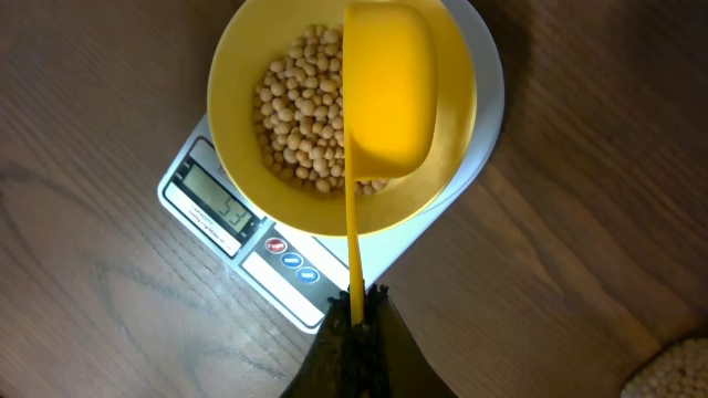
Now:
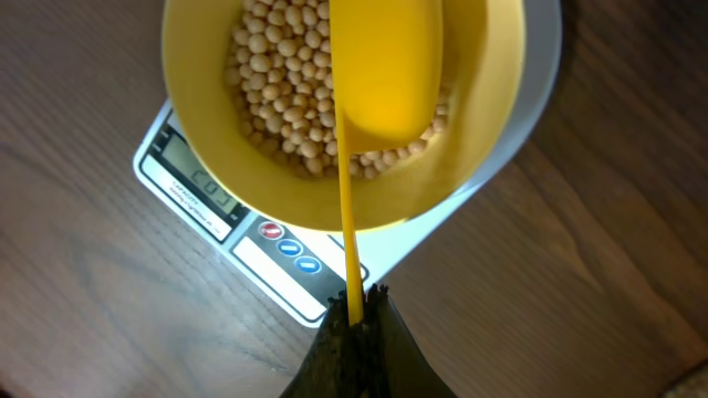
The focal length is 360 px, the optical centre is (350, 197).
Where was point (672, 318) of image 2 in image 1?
[622, 315]
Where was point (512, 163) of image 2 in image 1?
[477, 182]
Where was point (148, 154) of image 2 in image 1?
[171, 181]
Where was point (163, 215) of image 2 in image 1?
[180, 236]
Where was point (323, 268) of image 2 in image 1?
[321, 277]
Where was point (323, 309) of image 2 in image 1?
[321, 315]
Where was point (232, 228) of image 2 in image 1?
[242, 244]
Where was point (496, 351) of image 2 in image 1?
[475, 351]
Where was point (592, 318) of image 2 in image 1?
[556, 318]
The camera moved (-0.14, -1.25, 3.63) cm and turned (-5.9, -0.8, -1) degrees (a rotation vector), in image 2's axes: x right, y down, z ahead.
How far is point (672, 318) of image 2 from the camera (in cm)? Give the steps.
Same point in image 1: (622, 315)
Lens distortion: small
Without the rotation = (622, 315) rotated by (5.9, 0.8, 1) degrees = (620, 281)
Parallax in x = 620 − 672 = -52 px
Pixels from centre = 620 − 350 = 270 px
Depth = (focal length × move right − pixels from centre × move ahead) ÷ parallax = (360 × (-0.14) − 270 × 3.63) ÷ (-52) = (-50.4 − 980.1) ÷ (-52) = -1030.5 ÷ (-52) = 19.8 cm
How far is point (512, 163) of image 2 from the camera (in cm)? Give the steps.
Same point in image 1: (477, 182)
Lens distortion: small
Without the rotation = (477, 182) rotated by (5.9, 0.8, 1) degrees = (484, 147)
Parallax in x = 484 − 512 = -28 px
Pixels from centre = 484 − 350 = 134 px
Depth = (focal length × move right − pixels from centre × move ahead) ÷ parallax = (360 × (-0.14) − 134 × 3.63) ÷ (-28) = (-50.4 − 486.42) ÷ (-28) = -536.82 ÷ (-28) = 19.2 cm
